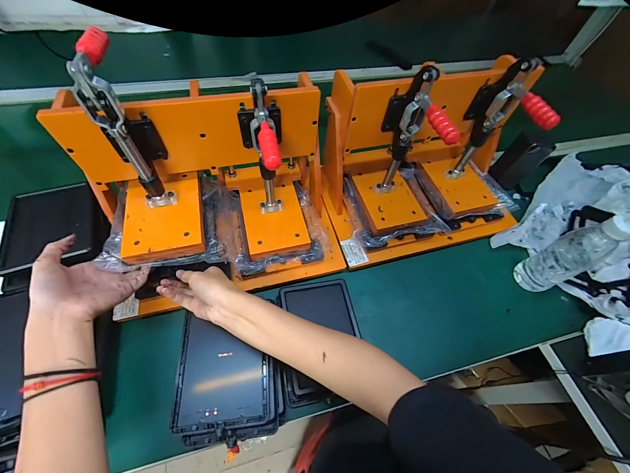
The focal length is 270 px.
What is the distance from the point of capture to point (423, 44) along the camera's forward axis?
1246mm

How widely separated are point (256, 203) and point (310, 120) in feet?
0.578

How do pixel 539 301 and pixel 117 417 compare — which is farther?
pixel 539 301

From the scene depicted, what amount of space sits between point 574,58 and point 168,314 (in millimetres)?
1540

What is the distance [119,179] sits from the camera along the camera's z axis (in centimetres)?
40.3

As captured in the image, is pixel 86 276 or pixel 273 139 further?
pixel 86 276

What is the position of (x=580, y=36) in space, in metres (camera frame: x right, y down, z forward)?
(0.954, -0.717, 0.971)

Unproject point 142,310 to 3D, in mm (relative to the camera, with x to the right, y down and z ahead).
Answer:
(-271, 117, 426)

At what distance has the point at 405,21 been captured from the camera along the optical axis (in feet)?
3.985

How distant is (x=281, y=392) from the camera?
380 mm

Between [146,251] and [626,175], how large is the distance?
85.3cm

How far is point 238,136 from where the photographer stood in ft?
1.250

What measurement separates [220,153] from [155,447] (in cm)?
40.0

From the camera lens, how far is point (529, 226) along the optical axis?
1.791ft

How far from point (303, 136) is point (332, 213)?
0.586 ft

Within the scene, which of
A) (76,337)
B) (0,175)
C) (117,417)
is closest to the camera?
(76,337)

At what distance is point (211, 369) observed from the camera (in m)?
0.366

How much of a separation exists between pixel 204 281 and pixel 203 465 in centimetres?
94.9

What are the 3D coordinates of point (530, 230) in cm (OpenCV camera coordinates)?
(43.7, -1.2, 54.8)

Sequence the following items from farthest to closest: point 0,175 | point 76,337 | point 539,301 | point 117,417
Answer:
1. point 0,175
2. point 539,301
3. point 117,417
4. point 76,337

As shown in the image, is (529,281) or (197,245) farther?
(529,281)

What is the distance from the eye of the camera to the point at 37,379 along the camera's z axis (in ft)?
0.823

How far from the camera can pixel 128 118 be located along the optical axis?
32.3 centimetres
